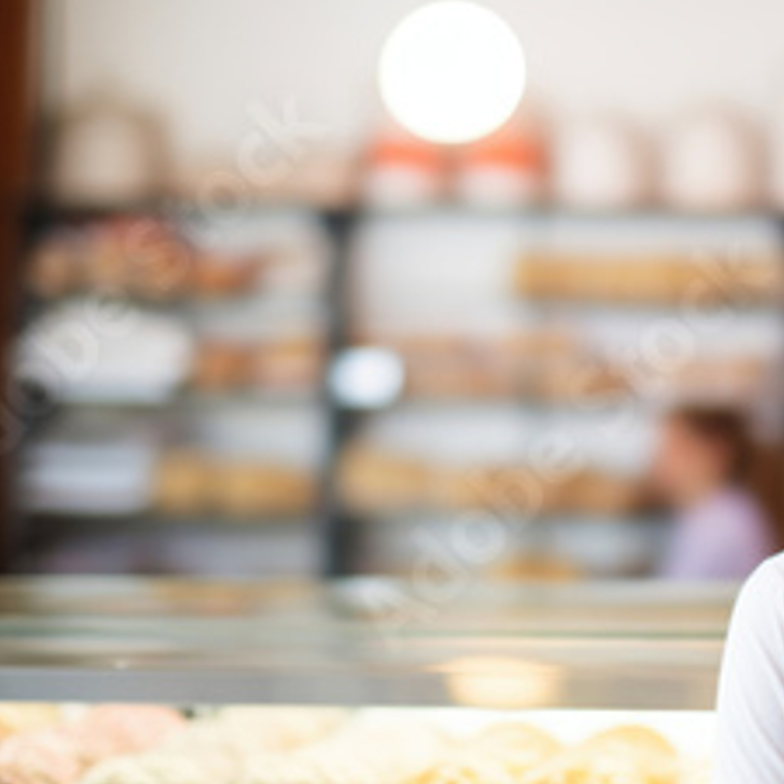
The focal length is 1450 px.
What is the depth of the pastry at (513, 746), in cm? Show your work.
Endpoints: (466, 743), (561, 750)
Actual size ≈ 11.1 cm
Size in the image = sqrt((561 - 466)^2 + (750 - 743)^2) = 95 px
Distance from the camera = focal length * actual size / size in the image = 1450 * 11.1 / 95 = 169.4 cm
